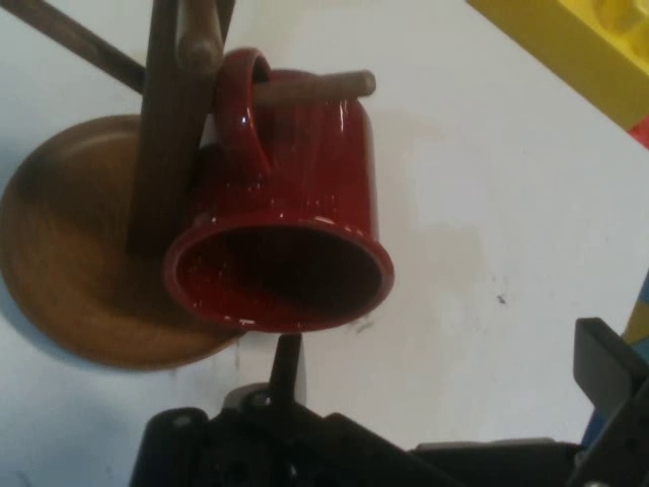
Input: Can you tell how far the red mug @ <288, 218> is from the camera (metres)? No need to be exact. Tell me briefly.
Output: About 0.23 metres from the camera.
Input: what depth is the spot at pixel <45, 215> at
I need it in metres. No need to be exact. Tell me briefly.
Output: Its depth is about 0.32 metres.
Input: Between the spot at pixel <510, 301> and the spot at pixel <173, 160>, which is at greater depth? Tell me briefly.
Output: I'd go with the spot at pixel <510, 301>.
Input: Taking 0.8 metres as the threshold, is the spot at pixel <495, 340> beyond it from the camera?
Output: No.
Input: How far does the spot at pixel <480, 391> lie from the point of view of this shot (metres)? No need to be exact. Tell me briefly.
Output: It's about 0.38 metres away.
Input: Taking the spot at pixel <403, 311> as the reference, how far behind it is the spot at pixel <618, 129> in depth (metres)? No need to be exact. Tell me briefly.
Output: It's 0.15 metres deeper.
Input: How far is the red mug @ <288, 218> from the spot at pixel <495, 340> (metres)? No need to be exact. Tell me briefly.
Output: Just about 0.22 metres.
